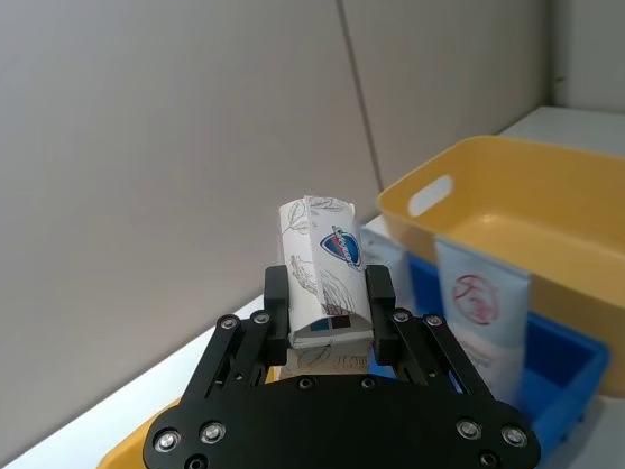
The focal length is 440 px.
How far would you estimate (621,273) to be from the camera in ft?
1.465

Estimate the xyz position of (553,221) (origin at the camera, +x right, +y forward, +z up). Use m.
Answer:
(0.276, 0.502, 0.015)

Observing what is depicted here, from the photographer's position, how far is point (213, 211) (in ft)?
1.639

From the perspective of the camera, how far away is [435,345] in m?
0.146

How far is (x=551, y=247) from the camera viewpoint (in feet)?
1.636

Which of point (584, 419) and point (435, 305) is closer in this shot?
point (584, 419)

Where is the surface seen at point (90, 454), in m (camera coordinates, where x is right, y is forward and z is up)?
(-0.230, 0.452, -0.228)

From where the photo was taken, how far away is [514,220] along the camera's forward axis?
1.768ft

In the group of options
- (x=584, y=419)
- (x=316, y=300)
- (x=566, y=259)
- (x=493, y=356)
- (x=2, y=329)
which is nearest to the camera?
(x=316, y=300)

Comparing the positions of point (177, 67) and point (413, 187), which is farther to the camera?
point (413, 187)

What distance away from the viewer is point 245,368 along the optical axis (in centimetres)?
14.0

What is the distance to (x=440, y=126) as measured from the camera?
0.661 m

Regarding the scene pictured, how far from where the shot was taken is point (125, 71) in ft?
1.267

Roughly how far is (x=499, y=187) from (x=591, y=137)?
0.294 meters

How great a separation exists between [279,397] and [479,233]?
48.5cm

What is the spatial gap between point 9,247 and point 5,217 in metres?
0.029

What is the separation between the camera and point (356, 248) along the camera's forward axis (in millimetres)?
172

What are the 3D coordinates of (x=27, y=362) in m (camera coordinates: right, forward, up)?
(-0.285, 0.436, -0.129)

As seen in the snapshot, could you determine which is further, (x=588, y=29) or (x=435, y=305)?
(x=588, y=29)

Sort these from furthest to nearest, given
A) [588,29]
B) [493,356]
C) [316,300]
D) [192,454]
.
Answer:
[588,29], [493,356], [316,300], [192,454]

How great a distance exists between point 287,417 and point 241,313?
470 mm

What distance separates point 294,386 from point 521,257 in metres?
0.450

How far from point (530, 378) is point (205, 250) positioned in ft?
1.178
